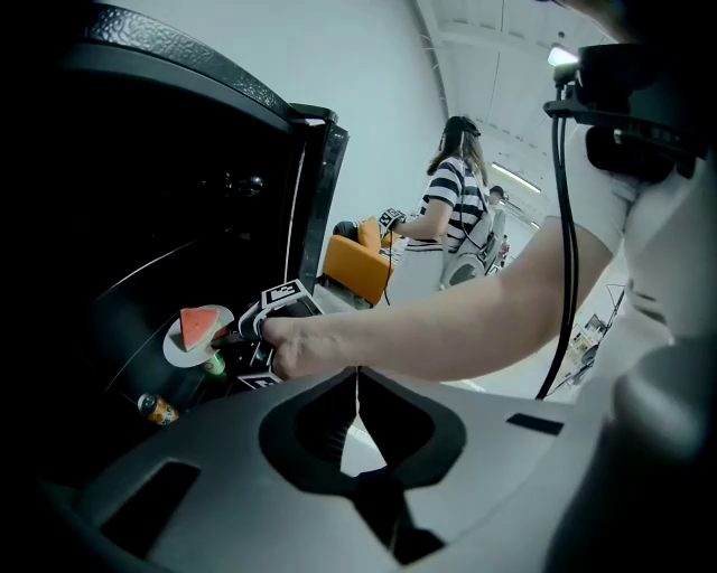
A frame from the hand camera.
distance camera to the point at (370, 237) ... 1.47 meters
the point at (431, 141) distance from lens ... 1.99 meters
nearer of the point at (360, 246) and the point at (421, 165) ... The point at (360, 246)
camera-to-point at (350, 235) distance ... 1.47 meters
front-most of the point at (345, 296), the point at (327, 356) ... The point at (327, 356)
